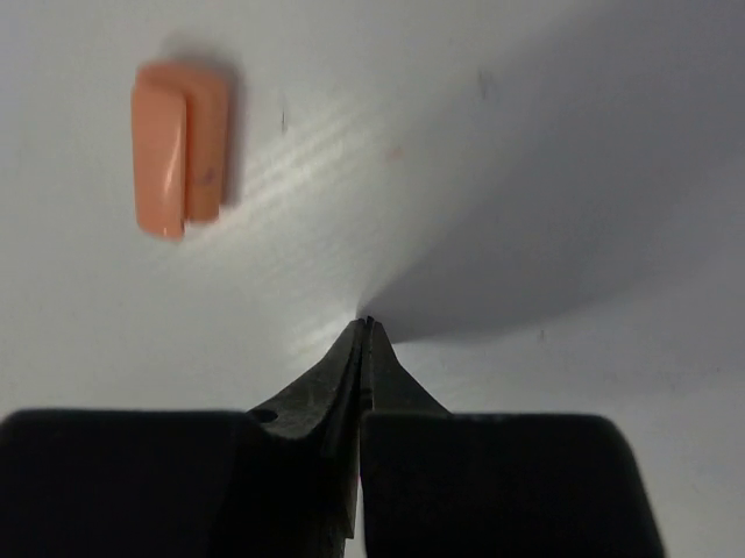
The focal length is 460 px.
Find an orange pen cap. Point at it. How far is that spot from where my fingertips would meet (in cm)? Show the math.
Where the fingertips would meet: at (365, 333), depth ≈ 14.9 cm
Orange pen cap: at (179, 99), depth ≈ 11.3 cm
Ahead = object depth − fingertip depth = 11.3 − 14.9 = -3.6 cm
Right of the fingertips ≈ -4.5 cm
Down from the fingertips ≈ -6.3 cm
Distance = √(ahead² + right² + down²) = √((-3.6)² + (-4.5)² + (-6.3)²) = 8.5 cm
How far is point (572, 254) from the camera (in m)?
0.129
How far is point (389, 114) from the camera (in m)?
0.120
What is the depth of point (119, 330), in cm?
17.0
